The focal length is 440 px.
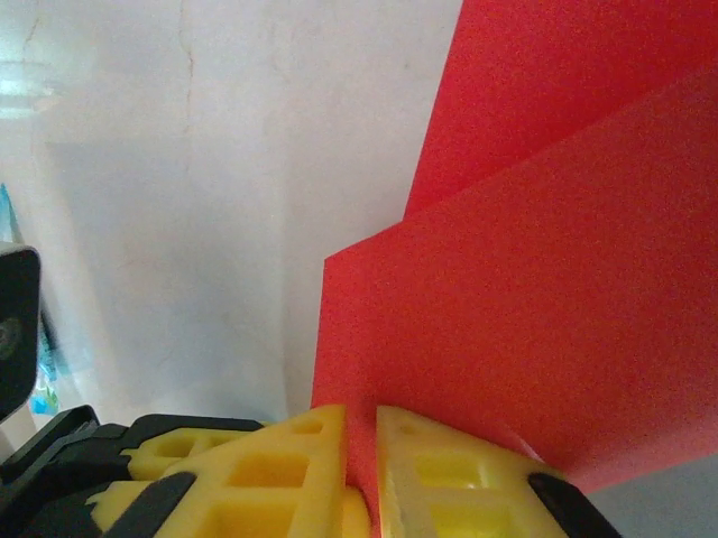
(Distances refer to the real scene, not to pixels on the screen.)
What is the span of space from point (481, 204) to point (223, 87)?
8.4cm

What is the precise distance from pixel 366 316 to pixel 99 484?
0.088 m

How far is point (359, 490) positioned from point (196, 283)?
90 mm

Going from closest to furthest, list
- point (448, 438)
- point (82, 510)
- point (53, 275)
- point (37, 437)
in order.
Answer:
1. point (448, 438)
2. point (82, 510)
3. point (37, 437)
4. point (53, 275)

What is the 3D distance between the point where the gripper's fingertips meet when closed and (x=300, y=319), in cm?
3.7

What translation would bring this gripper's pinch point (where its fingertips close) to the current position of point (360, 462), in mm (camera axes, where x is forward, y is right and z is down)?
(2, -1, 9)

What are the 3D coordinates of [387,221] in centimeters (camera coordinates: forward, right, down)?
(9.1, 0.6, -1.0)

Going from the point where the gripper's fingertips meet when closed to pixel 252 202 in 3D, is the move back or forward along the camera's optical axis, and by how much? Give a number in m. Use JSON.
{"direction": "forward", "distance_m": 0.027}

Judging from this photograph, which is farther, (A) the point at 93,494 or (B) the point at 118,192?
(B) the point at 118,192

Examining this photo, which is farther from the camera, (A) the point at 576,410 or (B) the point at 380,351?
(B) the point at 380,351

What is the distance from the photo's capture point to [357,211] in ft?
0.316

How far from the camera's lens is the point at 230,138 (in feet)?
0.395

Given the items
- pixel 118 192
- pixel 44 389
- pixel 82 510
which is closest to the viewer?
pixel 82 510

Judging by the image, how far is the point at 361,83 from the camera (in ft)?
0.285

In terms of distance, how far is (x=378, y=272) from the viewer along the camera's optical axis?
79 millimetres

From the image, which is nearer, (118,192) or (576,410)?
(576,410)

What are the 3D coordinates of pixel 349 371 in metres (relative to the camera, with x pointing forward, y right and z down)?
(0.090, -0.001, 0.021)

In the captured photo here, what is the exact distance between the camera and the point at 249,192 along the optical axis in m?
0.121

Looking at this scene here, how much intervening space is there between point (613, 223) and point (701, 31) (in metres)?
0.022

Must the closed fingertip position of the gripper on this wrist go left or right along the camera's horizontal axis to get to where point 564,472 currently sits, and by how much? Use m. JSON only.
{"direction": "right", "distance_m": 0.031}

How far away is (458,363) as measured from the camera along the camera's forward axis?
2.84 inches

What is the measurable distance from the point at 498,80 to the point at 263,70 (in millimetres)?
65

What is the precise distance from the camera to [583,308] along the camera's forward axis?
0.058 metres

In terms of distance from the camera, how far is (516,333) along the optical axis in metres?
0.065

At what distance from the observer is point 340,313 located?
88 mm

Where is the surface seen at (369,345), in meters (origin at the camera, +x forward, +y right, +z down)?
(0.084, 0.002, 0.015)

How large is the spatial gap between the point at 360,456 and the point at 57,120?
0.214m
